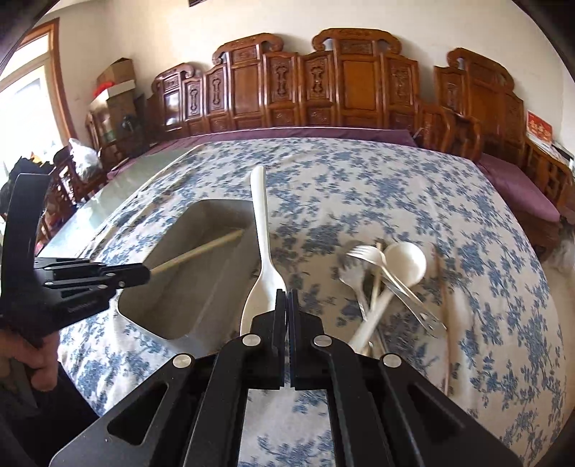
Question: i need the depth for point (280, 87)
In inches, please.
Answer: 44 in

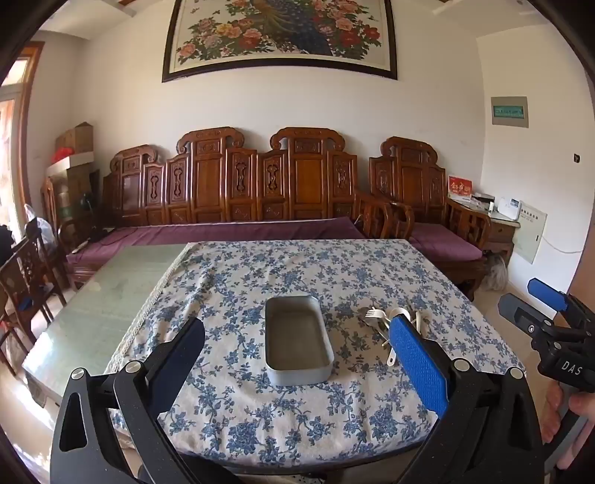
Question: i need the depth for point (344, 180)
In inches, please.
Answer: 61 in

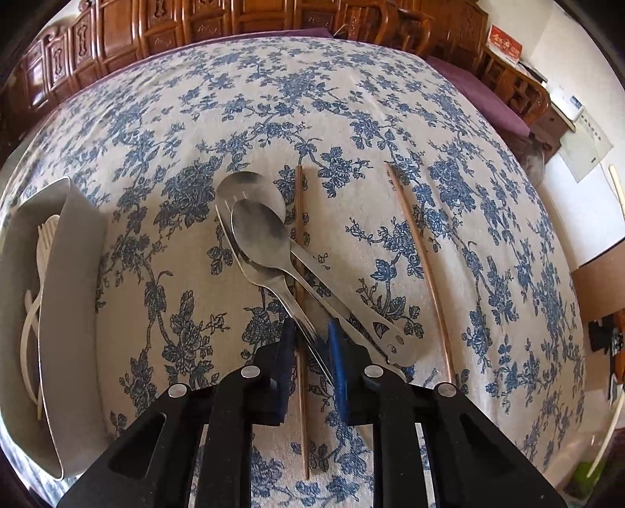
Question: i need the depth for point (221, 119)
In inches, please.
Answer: 8 in

